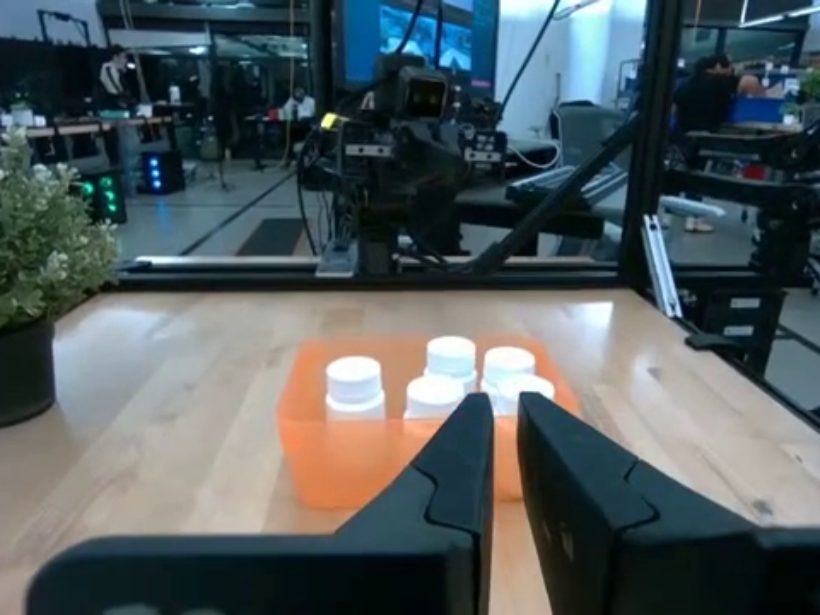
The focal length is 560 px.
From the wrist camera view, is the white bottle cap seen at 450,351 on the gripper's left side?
yes
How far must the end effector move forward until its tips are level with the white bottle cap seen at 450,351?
26.4 centimetres
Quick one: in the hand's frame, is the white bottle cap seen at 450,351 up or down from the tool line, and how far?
down: 10.3 centimetres
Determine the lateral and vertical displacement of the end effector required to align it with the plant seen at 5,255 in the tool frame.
left: 29.5 centimetres / down: 2.9 centimetres
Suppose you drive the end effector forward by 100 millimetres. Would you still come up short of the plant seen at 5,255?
yes
